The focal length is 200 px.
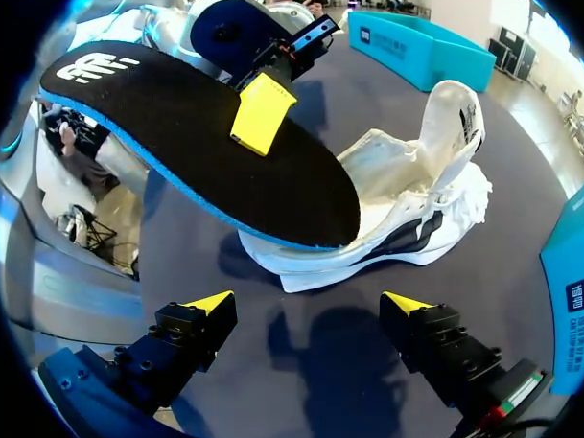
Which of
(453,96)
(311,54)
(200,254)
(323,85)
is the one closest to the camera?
(453,96)

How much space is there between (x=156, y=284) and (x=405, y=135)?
456 mm

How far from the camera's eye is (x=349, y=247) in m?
0.130

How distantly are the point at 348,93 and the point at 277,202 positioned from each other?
36.5 centimetres

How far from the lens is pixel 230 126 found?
0.085 meters

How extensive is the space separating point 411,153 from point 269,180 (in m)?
0.122

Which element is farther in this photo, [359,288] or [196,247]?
[196,247]

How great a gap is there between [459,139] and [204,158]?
15.8 cm

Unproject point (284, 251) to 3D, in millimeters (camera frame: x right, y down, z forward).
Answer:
(-6, 24, 148)

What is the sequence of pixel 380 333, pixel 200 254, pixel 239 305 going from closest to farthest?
pixel 380 333
pixel 239 305
pixel 200 254

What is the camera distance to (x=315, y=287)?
0.200 meters

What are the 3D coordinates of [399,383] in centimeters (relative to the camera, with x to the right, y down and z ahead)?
(11.1, 17.9, 13.9)

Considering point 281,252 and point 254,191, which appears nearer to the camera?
point 254,191

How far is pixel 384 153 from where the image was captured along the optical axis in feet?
0.456

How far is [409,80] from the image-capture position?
1.066 feet

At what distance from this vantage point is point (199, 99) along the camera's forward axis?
0.248ft

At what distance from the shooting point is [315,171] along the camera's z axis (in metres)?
0.114

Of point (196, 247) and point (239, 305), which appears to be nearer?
point (239, 305)

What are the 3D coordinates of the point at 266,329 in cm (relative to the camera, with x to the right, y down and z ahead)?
(-3.1, 12.1, 19.8)

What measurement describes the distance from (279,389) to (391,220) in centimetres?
21.0

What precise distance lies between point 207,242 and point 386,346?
0.834 feet

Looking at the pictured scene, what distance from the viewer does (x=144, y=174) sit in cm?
122.4

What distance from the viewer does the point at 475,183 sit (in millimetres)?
146
